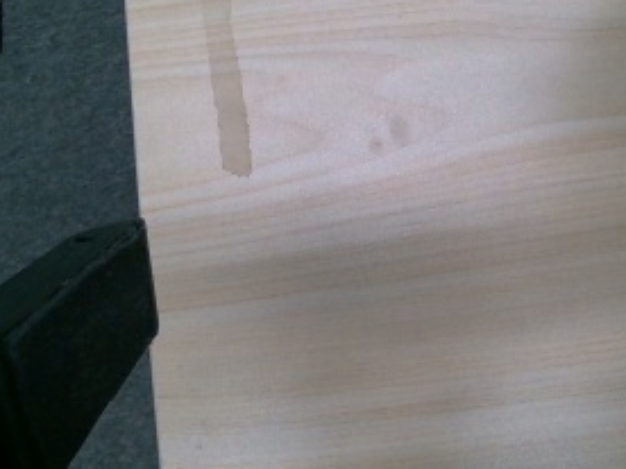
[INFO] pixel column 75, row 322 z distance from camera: 7.3 centimetres
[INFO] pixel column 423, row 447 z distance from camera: 14.1 centimetres
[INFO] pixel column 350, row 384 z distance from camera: 14.6 centimetres
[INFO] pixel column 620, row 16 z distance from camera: 15.3 centimetres
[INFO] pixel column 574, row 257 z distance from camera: 14.3 centimetres
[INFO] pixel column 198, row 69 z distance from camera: 16.7 centimetres
